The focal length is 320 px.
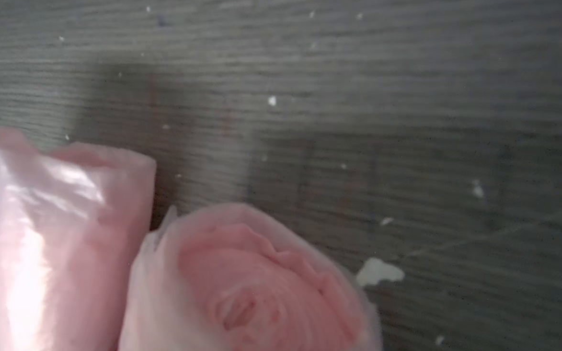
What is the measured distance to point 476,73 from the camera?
0.075 m

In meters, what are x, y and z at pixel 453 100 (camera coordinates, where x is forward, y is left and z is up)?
(0.076, -0.034, 0.014)

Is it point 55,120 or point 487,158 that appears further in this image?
point 55,120

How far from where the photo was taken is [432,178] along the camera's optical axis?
0.079 metres

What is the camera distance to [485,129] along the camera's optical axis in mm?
75

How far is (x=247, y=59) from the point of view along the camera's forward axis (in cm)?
8.7

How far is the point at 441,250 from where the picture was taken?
7.9 centimetres

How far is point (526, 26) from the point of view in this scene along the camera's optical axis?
72 mm

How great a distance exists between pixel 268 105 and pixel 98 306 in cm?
6.6

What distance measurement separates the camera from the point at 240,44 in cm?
8.8

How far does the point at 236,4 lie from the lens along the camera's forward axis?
0.087 meters

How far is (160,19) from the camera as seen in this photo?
0.306ft

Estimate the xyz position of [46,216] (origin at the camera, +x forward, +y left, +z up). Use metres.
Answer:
(0.070, 0.058, -0.009)

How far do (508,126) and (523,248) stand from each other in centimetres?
2.3

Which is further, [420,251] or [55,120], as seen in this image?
[55,120]

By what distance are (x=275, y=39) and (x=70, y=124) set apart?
8.1 centimetres

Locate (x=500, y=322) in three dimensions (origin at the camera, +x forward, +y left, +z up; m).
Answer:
(0.077, -0.045, -0.030)

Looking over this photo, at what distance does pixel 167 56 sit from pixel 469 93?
75 mm

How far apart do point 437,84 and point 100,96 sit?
97 millimetres
